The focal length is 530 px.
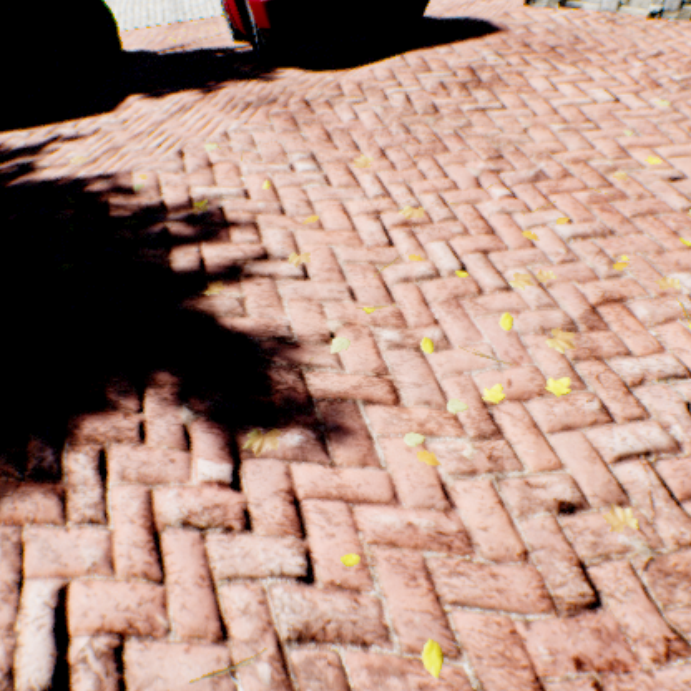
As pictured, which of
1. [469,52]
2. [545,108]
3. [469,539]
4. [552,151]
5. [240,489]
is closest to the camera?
[469,539]

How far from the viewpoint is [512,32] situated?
553 centimetres

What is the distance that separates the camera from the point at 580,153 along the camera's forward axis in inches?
144

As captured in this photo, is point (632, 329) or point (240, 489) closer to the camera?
point (240, 489)

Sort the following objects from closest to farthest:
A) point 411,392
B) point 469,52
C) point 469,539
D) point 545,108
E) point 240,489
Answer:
point 469,539
point 240,489
point 411,392
point 545,108
point 469,52

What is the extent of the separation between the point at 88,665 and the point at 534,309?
2337 mm

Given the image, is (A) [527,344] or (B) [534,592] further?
(A) [527,344]

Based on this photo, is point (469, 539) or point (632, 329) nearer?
point (469, 539)

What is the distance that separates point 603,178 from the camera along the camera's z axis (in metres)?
3.41

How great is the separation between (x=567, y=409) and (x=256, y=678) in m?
1.54

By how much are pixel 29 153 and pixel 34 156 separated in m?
0.15

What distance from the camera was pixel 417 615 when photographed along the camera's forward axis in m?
1.70

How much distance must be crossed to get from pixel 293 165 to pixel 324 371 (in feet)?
6.77

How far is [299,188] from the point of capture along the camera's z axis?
3.70 meters

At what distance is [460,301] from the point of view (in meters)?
2.74

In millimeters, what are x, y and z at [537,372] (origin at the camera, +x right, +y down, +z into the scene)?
(864, 124, 2355)

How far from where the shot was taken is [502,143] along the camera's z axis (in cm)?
387

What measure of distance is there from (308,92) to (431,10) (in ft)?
15.3

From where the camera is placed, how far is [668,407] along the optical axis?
2.15m

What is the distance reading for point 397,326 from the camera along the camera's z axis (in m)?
2.66

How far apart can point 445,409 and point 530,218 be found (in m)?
1.54

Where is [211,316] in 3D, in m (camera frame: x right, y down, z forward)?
(-0.70, -0.15, 2.84)

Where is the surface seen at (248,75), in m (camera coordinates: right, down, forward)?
(-1.06, -2.98, 6.00)
